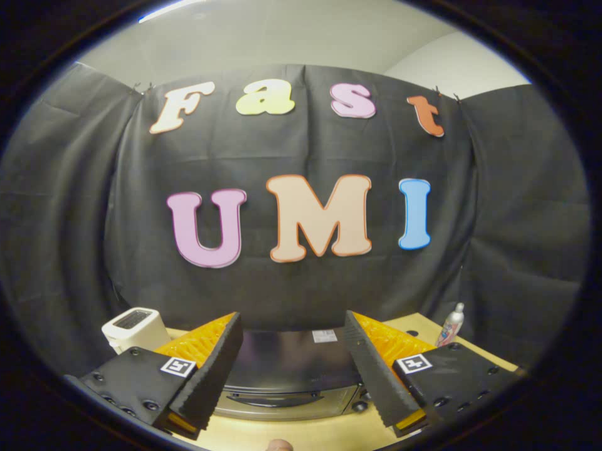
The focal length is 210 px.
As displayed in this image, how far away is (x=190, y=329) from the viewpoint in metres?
0.64

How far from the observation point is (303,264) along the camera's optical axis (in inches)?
26.55

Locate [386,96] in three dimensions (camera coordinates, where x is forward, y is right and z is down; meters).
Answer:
(0.726, 0.409, -0.713)

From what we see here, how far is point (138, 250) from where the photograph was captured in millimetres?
602

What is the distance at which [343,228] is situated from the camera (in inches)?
27.11

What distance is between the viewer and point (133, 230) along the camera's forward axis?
597 mm

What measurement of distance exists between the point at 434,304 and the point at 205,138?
4.222ft

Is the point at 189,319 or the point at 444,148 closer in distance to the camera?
the point at 189,319

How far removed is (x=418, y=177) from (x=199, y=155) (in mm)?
857

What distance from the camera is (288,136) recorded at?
2.185 ft

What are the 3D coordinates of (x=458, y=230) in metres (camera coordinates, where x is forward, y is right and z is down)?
(0.758, 0.737, 0.019)

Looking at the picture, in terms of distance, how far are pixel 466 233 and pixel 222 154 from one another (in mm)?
1134

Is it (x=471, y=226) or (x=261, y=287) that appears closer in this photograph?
(x=261, y=287)

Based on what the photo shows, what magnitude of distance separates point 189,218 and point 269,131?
1.459 ft

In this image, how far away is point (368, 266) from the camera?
28.01 inches

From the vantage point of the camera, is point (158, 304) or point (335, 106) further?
point (335, 106)

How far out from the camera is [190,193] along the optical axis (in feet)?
2.03

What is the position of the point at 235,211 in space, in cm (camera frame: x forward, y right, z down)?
(63.1, -20.8, -5.3)

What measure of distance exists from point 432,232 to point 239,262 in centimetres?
78.0

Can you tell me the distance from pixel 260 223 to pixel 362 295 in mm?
481

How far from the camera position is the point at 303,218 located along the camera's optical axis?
26.04 inches
